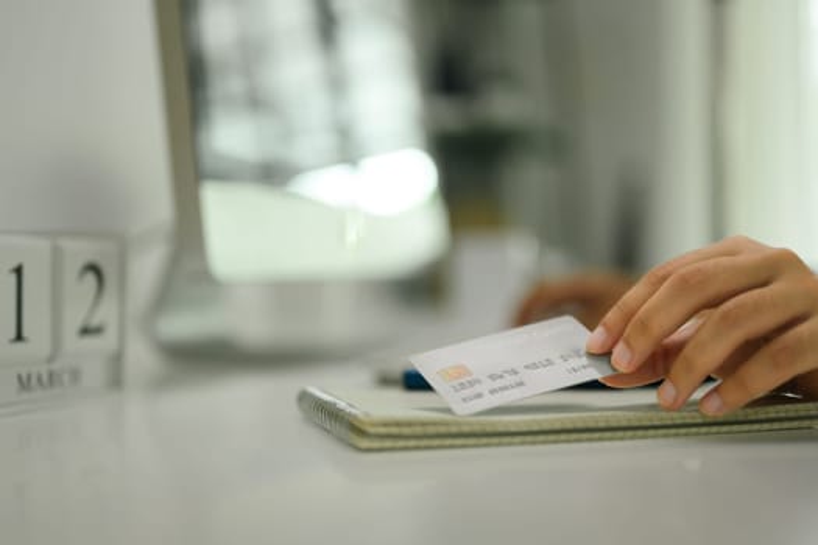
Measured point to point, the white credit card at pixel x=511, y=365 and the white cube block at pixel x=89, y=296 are 29 cm apart.
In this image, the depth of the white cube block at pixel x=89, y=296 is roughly 76 cm.
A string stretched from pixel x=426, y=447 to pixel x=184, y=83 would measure 33 cm.
